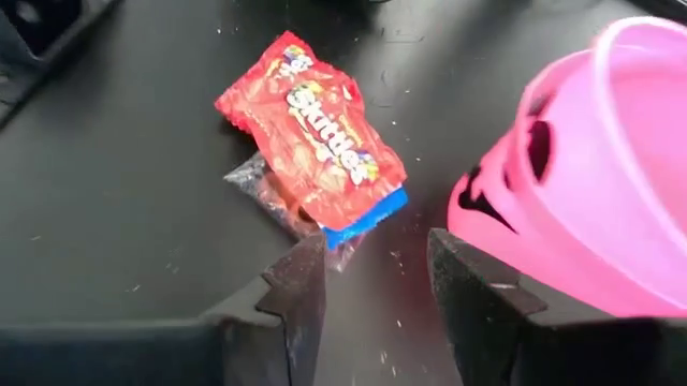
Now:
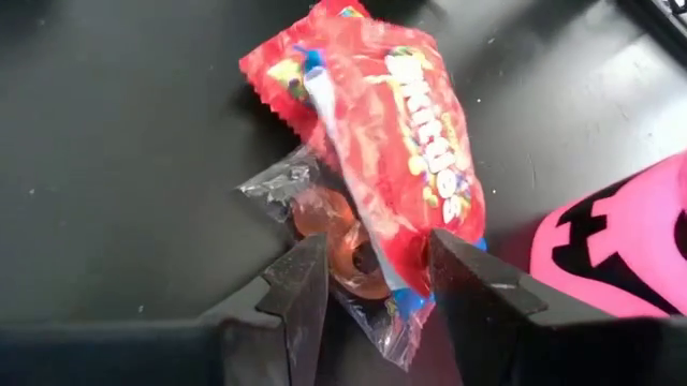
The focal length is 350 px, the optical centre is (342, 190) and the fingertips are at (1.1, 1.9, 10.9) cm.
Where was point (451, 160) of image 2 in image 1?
[350, 143]
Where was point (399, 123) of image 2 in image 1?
[303, 133]
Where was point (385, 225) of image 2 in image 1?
[309, 195]
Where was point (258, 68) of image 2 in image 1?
[227, 105]
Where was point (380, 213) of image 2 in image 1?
[304, 189]
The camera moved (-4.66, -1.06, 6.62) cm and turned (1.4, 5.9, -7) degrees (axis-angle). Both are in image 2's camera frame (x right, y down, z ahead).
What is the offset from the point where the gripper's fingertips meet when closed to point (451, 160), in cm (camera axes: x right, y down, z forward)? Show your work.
In image 1: (350, 143)
Lens distortion: small
With the camera's turn undone = (350, 143) rotated by (-1.4, -5.9, 7) degrees = (319, 151)
Shift in x = 319 − 451 = -132 px
Pixels from centre = 319 − 342 = -23 px
Depth = (focal length × move right − pixels from centre × move ahead) ÷ shift = (350 × (-4.66) − (-23) × 6.62) ÷ (-132) = (-1631 − (-152.26)) ÷ (-132) = -1478.74 ÷ (-132) = 11.2 cm
Right of the camera = (x − centre x) × depth ÷ focal length = (451 − 342) × 11.2 ÷ 350 = 3.5 cm
Down from the camera = (y − centre y) × depth ÷ focal length = (160 − 190) × 11.2 ÷ 350 = -1.0 cm
Offset = (right, down, depth) − fingertips = (3.5, -1.0, 11.2) − (1.1, 1.9, 10.9) = (2.4, -2.9, 0.3) cm
Between the fingers? no
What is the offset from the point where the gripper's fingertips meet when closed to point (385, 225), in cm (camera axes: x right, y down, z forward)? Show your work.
In image 1: (309, 195)
Lens distortion: small
With the camera's turn undone = (309, 195) rotated by (-1.4, -5.9, 7) degrees = (271, 197)
Shift in x = 271 − 385 = -114 px
Pixels from centre = 271 − 342 = -71 px
Depth = (focal length × move right − pixels from centre × move ahead) ÷ shift = (350 × (-4.66) − (-71) × 6.62) ÷ (-114) = (-1631 − (-470.02)) ÷ (-114) = -1160.98 ÷ (-114) = 10.2 cm
Right of the camera = (x − centre x) × depth ÷ focal length = (385 − 342) × 10.2 ÷ 350 = 1.3 cm
Down from the camera = (y − centre y) × depth ÷ focal length = (225 − 190) × 10.2 ÷ 350 = 1.0 cm
Offset = (right, down, depth) − fingertips = (1.3, 1.0, 10.2) − (1.1, 1.9, 10.9) = (0.2, -0.9, -0.7) cm
Between the fingers? maybe
